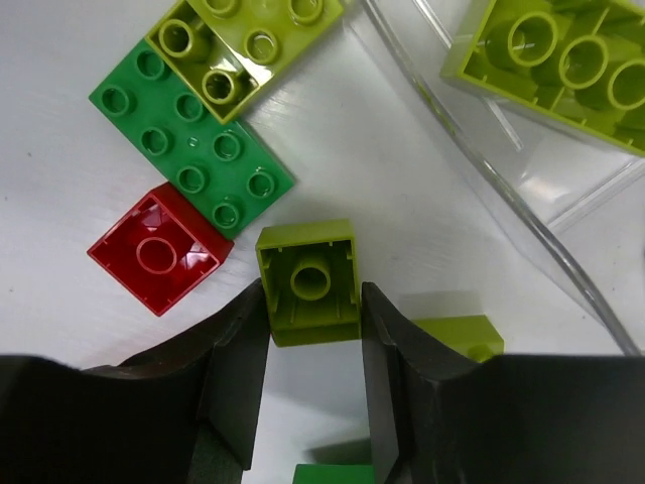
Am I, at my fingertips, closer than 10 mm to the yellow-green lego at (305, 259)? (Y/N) N.
